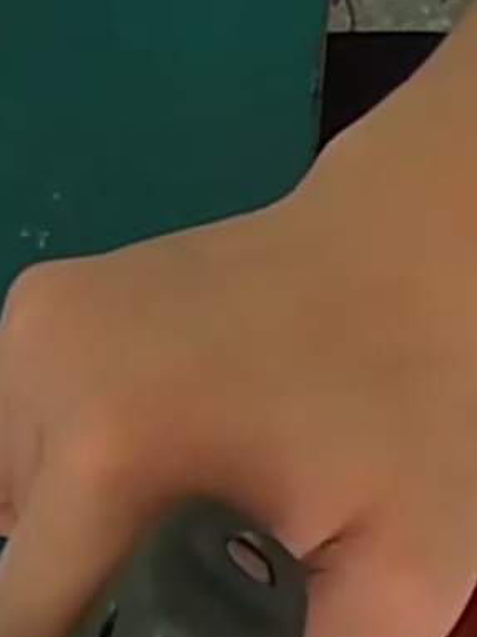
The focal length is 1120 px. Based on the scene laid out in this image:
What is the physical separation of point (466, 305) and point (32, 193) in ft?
0.406

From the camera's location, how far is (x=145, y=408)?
0.561 feet

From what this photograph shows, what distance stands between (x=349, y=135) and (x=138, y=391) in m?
0.091

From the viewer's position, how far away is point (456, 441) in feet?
0.639

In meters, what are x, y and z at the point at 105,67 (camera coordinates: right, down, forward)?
(-0.036, -0.069, 0.302)

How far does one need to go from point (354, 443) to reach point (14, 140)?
6.02 inches

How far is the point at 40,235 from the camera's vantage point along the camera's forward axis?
0.911ft

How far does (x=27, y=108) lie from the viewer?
29.7cm

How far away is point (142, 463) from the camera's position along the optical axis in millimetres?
169

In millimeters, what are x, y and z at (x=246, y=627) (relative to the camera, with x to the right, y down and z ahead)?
(1, 38, 144)

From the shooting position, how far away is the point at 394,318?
0.637 ft

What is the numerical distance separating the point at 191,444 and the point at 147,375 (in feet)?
0.042

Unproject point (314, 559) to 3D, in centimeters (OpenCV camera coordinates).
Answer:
(1.2, 3.7, 18.0)

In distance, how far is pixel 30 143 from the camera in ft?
0.953

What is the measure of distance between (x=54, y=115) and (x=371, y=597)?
168 mm

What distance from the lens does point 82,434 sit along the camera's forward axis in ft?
0.557

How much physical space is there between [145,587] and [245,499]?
0.034m

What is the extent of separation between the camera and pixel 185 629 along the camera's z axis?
140 millimetres
